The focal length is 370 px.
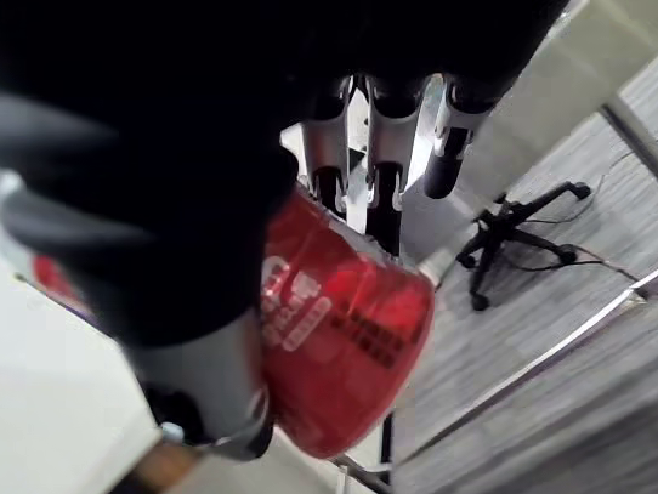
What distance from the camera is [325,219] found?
106mm

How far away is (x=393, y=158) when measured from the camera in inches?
5.74

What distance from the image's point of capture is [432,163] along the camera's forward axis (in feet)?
0.521

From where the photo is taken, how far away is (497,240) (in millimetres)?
1386

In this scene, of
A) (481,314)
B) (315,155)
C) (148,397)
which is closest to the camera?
(148,397)

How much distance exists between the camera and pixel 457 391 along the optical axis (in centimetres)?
114.0

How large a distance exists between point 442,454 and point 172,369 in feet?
3.821

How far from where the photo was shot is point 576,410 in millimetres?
852

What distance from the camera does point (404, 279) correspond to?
0.336ft

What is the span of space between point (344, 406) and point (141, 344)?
50 mm

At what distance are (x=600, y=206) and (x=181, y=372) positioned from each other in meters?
1.480

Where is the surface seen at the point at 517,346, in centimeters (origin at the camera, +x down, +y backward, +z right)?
(29.2, -108.5, 55.6)

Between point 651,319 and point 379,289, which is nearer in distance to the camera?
point 379,289

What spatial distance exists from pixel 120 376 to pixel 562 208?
1.490 meters

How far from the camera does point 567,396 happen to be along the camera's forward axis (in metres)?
0.887

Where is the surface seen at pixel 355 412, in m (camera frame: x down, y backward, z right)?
(0.041, -0.092, 0.007)

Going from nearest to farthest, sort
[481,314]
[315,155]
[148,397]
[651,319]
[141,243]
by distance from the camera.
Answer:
[141,243] → [148,397] → [315,155] → [651,319] → [481,314]

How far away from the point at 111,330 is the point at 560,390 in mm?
1093

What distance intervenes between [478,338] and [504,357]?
0.135 meters

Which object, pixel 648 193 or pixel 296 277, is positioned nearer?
pixel 296 277

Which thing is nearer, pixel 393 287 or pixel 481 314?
pixel 393 287

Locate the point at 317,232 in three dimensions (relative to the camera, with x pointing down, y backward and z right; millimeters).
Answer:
(-4, -101, -3)

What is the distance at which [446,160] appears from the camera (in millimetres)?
153
